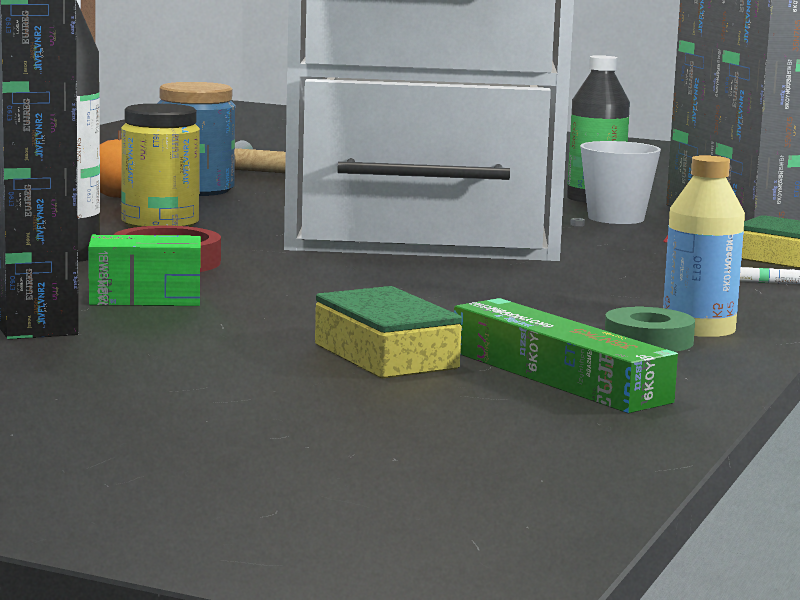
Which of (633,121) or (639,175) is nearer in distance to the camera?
(639,175)

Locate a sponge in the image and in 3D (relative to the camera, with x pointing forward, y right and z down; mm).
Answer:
(388, 331), at (1341, -8, 23)

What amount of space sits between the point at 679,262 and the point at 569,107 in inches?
157.00

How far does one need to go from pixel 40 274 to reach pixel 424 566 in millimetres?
530

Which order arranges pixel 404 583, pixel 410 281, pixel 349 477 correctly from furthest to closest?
pixel 410 281 > pixel 349 477 > pixel 404 583

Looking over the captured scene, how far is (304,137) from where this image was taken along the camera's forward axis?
1.725 metres

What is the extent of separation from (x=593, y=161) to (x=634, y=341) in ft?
2.045

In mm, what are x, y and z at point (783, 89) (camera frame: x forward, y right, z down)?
(1852, 380, -209)

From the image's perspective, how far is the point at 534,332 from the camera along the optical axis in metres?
1.350

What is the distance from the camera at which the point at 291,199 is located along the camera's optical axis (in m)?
1.751

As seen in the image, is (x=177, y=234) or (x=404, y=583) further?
(x=177, y=234)

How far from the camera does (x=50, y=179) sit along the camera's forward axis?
1.402 meters

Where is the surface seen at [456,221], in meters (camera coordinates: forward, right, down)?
(1.738, 0.053, -0.073)

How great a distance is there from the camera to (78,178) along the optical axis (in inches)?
65.64

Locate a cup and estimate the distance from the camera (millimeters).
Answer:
(618, 180), 1922 millimeters

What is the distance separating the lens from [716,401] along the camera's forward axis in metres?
1.321

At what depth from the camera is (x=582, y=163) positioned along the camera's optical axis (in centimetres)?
195.7

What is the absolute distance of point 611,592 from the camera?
0.979m

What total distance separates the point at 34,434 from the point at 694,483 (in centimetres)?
41.9
